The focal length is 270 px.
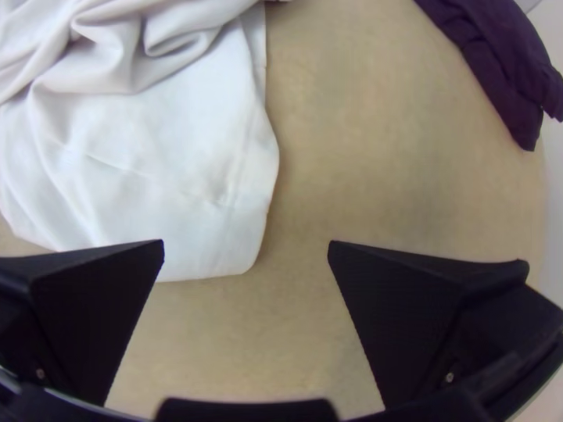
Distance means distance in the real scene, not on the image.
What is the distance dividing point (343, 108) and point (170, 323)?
192 millimetres

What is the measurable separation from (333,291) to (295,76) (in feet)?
0.496

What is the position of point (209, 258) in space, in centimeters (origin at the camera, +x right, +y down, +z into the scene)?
(-4.1, 2.8, 15.1)

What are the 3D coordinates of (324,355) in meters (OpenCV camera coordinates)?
(0.034, 0.107, 0.175)

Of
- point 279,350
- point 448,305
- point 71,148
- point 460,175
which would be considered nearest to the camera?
point 448,305

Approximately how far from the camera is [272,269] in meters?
0.170

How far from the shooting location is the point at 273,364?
17.0 centimetres

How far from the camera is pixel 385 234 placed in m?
0.181

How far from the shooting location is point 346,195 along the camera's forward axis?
177 millimetres

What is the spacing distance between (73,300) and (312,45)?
0.688 ft

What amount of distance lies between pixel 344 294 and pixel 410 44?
0.222 m

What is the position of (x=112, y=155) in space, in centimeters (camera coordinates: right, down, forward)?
(-9.9, -3.1, 13.3)

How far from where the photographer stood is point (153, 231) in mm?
143

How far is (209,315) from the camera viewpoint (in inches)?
6.48

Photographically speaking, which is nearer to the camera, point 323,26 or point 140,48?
point 140,48

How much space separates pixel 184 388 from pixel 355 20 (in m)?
0.327

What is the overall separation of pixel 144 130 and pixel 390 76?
188mm

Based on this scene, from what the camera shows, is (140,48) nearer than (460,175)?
Yes

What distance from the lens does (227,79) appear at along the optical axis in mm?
154

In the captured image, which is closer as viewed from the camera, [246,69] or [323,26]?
[246,69]

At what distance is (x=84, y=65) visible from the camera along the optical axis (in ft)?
0.372

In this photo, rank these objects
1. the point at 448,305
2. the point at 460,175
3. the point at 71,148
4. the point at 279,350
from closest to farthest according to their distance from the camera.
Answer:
the point at 448,305
the point at 71,148
the point at 279,350
the point at 460,175

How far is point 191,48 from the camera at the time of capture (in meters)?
0.149
